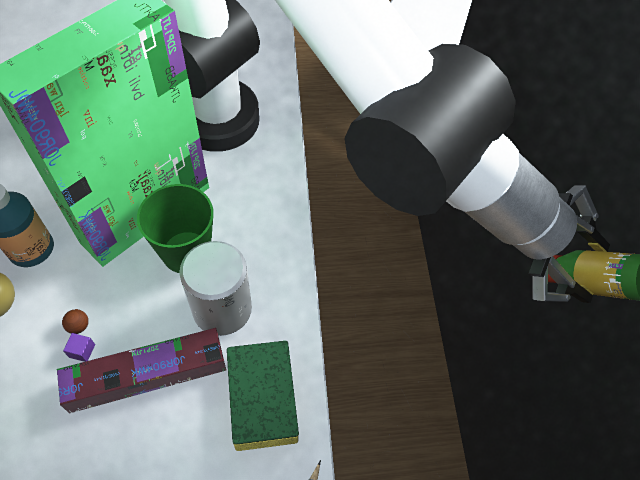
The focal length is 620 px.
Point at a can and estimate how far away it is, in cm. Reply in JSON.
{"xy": [217, 286], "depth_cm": 67.3}
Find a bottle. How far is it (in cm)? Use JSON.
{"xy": [604, 272], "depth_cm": 59.9}
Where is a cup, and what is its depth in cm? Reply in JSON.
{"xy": [175, 222], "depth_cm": 81.0}
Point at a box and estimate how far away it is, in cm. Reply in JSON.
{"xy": [107, 118], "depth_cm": 64.0}
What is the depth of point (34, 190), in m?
0.860
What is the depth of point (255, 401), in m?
0.682
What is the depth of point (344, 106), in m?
1.947
